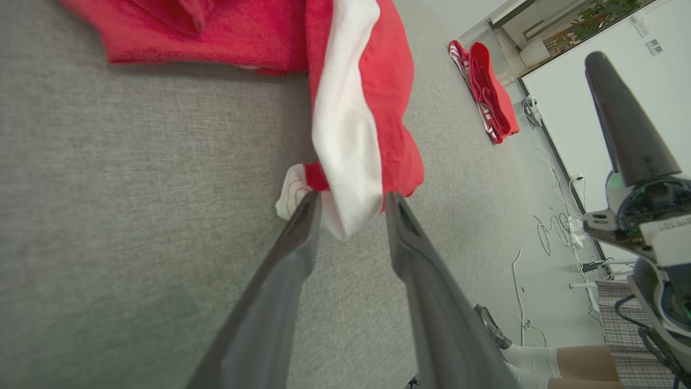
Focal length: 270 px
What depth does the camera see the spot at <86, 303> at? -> 7.5 cm.
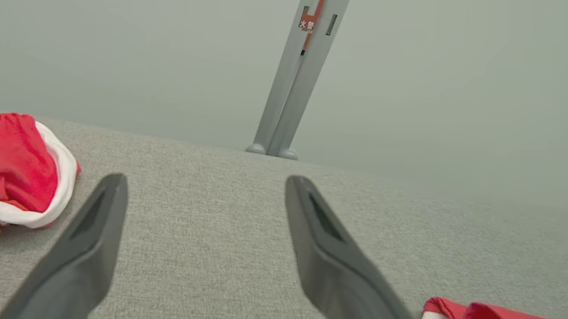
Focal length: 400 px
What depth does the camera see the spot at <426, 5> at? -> 71.8 cm.
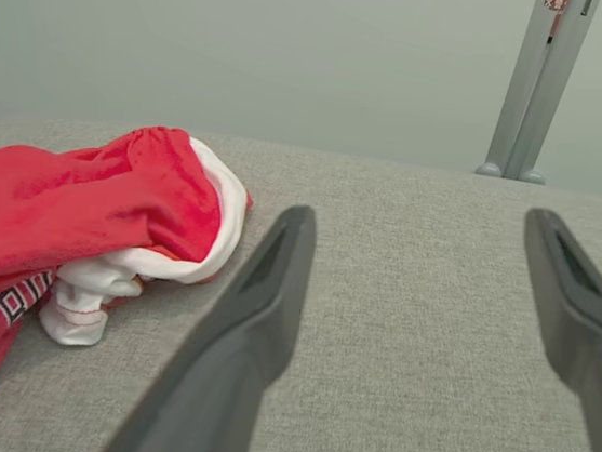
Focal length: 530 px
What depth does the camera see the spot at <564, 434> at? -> 21.2 cm.
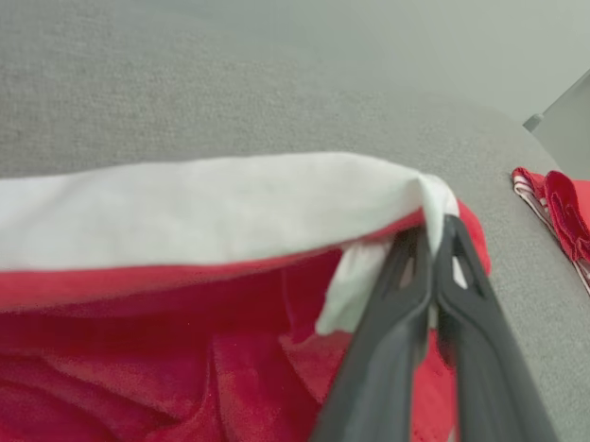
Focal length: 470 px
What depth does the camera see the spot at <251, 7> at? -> 65.1 cm.
